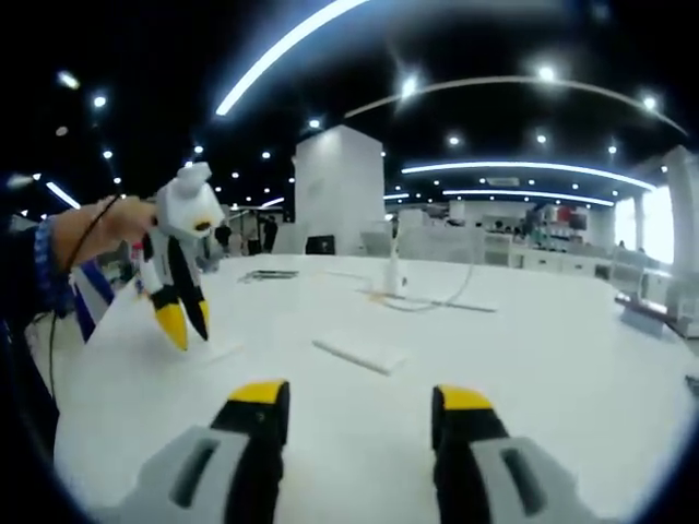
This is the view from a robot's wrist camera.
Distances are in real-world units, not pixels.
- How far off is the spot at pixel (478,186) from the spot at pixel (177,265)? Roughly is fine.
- 600cm
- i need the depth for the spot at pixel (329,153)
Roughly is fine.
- 323cm
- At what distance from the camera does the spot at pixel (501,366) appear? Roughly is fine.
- 19cm
